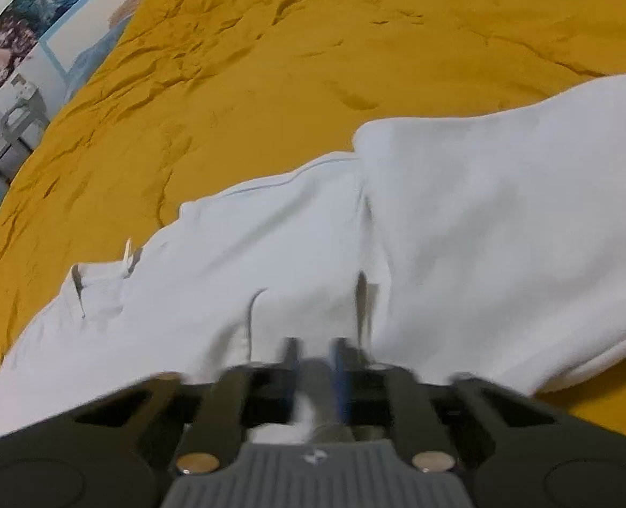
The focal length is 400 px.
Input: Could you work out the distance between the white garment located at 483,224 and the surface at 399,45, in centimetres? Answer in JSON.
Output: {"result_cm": 27.0}
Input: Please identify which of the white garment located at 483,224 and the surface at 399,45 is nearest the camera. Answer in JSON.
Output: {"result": "white garment located at 483,224"}
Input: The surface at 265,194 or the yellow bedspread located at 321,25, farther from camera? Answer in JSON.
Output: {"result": "yellow bedspread located at 321,25"}
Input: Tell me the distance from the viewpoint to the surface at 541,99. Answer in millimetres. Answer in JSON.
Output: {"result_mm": 216}
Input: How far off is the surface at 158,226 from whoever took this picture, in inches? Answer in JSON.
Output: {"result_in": 14.8}
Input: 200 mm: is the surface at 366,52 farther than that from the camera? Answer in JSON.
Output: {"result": true}
